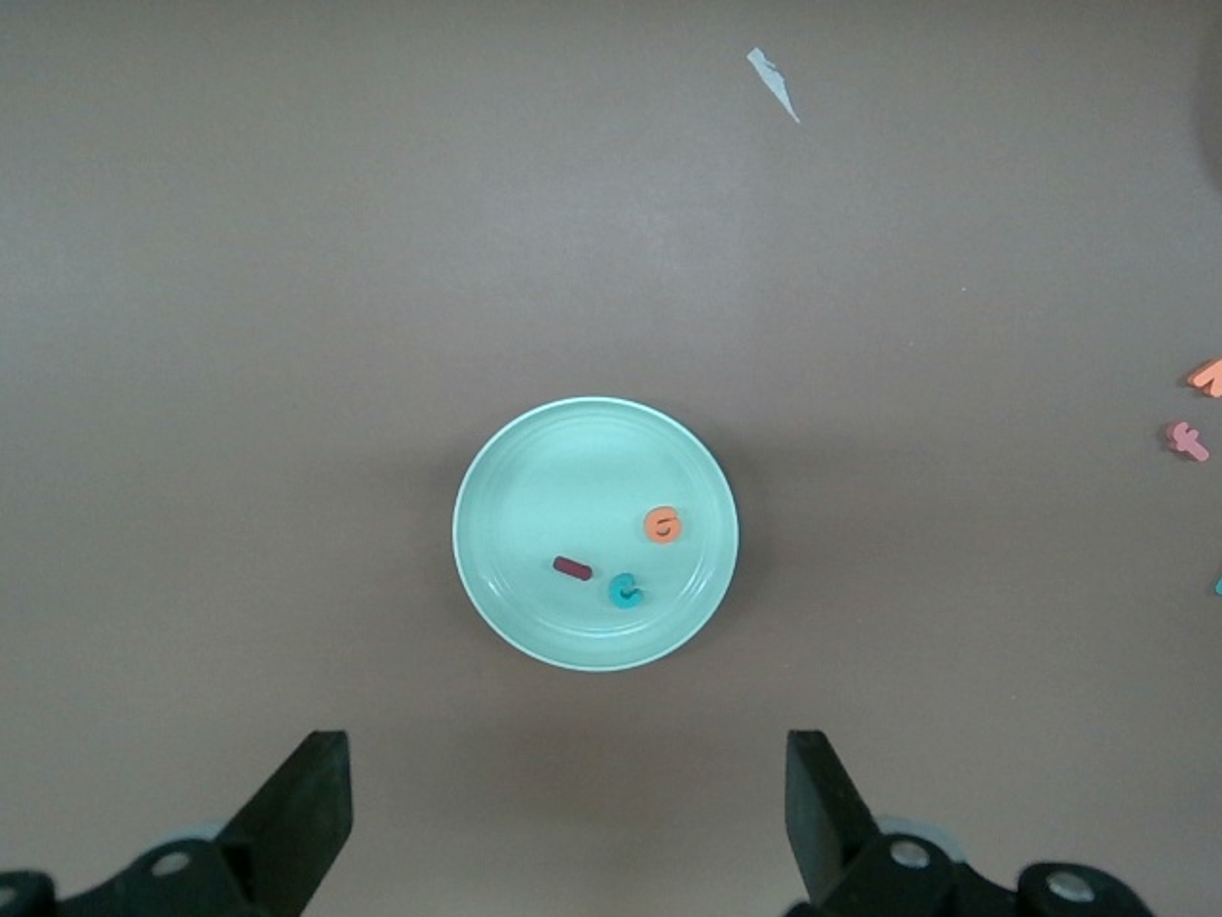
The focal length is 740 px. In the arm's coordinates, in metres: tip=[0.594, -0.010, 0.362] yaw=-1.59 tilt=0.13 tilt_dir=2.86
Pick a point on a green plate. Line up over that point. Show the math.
Green plate: pixel (566, 482)
Going straight down, the gripper lands at: (620, 443)
Error right in the picture ≈ -0.039 m
Error up in the picture ≈ -0.028 m
Picture right, in the arm's axes = (cos(yaw), sin(yaw)) = (cos(-1.59), sin(-1.59)) = (-0.019, -1.000)
Picture up, in the arm's axes = (-sin(yaw), cos(yaw)) = (1.000, -0.019)
Move = error right · picture right + error up · picture up = -0.039 · (-0.019, -1.000) + (-0.028) · (1.000, -0.019) = (-0.027, 0.040) m
Goal = tip + move = (0.594, -0.010) + (-0.027, 0.040) = (0.567, 0.030) m
Length of the move = √((-0.027)² + 0.040²) = 0.048 m
Lined up to begin with (within 0.02 m)? 0.048 ≥ 0.02, so no
